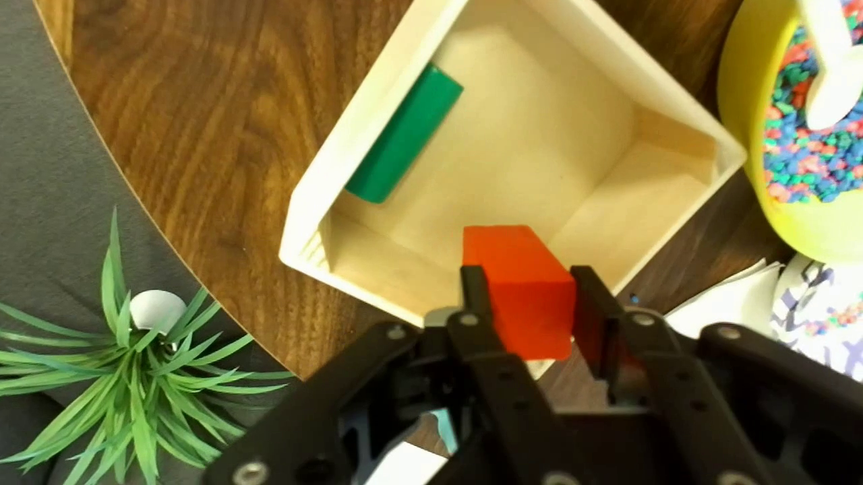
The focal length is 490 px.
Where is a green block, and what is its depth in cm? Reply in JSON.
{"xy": [405, 134], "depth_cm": 19.8}
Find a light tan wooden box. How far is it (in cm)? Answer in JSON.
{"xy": [363, 121], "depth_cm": 17.0}
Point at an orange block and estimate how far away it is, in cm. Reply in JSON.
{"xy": [522, 296], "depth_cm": 15.6}
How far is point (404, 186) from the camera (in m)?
0.239
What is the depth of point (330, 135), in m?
0.219
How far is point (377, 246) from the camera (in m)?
0.234
